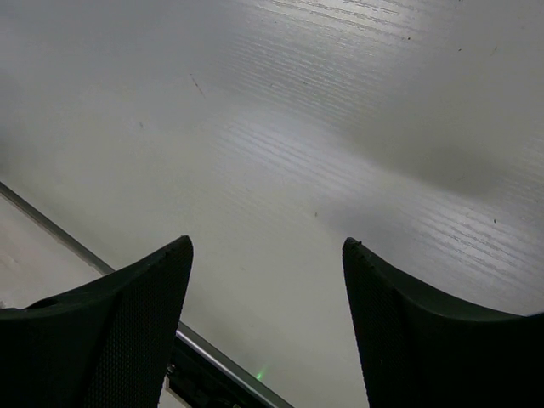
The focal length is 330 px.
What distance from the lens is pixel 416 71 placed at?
15.3 cm

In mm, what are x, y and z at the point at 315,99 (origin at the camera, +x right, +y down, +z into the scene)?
(20, -56, 183)

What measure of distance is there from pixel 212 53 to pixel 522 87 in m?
0.165

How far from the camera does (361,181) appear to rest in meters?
0.187

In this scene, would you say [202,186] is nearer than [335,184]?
No

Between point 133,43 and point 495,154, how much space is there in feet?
0.780

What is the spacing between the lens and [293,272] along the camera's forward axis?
240 millimetres

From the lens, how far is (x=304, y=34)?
173mm

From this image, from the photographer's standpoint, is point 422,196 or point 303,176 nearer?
point 422,196

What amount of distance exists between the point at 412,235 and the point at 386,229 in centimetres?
1.4

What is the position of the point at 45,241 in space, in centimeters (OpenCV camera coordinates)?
(-30.9, 5.3, 43.5)

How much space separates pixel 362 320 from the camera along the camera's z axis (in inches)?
4.41

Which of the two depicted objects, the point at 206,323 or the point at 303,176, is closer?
the point at 303,176

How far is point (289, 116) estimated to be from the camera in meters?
0.195

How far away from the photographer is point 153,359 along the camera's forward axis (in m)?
0.104

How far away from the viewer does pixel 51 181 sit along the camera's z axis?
1.240 ft

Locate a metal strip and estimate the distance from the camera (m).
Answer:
[213,358], 0.331 m

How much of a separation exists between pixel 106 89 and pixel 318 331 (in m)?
0.255
